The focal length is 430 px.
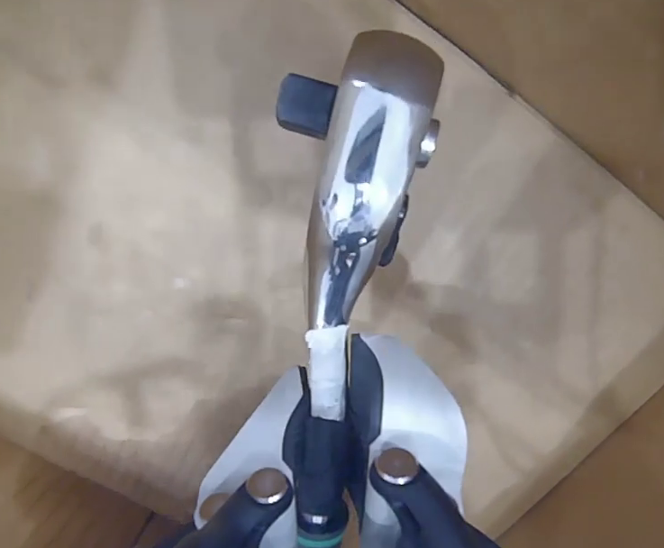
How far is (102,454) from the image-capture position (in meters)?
0.184

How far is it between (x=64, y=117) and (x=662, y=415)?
24.5 cm

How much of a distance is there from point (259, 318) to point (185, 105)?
0.255 ft

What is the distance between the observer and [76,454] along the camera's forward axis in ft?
0.606

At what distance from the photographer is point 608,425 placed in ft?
0.556

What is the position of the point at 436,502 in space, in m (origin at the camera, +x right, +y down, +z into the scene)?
(0.019, 0.042, 0.073)

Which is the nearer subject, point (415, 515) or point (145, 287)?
point (415, 515)

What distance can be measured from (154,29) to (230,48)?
2.4 centimetres

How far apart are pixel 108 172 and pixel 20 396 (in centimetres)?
10.3

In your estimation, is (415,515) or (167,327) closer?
(415,515)

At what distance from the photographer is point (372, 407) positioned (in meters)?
0.095

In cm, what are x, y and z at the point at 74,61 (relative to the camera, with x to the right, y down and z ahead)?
(-8.4, -6.8, 15.3)

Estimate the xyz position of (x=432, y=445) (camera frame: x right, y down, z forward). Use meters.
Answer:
(0.021, 0.038, 0.087)

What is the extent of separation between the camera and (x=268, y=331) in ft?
0.559

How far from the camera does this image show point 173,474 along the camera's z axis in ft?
0.606

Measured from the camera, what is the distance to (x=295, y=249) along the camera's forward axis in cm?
16.4

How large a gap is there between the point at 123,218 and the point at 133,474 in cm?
11.3

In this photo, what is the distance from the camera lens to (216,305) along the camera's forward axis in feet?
0.553

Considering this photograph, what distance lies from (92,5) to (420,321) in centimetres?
15.1

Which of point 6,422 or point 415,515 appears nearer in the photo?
point 415,515

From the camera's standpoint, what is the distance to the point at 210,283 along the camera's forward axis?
0.167 metres
